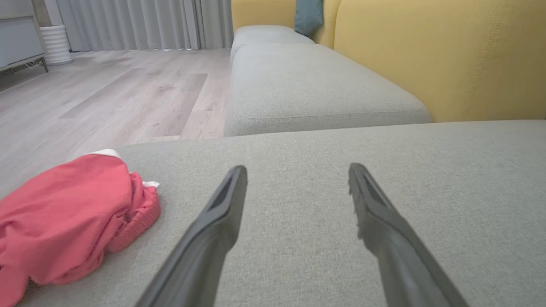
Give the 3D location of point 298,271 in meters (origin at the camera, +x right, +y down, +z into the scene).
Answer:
(0.022, 0.102, 0.223)

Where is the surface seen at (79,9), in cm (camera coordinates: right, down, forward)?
(-232.8, -173.2, 320.6)

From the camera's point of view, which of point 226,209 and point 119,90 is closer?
point 226,209

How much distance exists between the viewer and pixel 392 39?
2.988 ft

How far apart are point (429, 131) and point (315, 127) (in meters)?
0.262

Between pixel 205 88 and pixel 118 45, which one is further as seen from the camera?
pixel 118 45

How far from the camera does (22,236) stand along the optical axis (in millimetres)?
201

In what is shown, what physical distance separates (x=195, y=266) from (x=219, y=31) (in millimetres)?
3836

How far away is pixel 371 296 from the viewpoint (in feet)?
0.661

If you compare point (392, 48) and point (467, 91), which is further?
point (392, 48)

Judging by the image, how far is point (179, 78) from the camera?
222.4 centimetres

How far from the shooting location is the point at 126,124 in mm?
1424

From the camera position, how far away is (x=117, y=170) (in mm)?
308

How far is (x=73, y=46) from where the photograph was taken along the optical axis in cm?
339.6

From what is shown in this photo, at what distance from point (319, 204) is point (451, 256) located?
13.5 centimetres

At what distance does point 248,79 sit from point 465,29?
24.13 inches

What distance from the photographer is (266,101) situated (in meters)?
0.677

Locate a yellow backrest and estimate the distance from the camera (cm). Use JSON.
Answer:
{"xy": [461, 42], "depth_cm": 60.2}
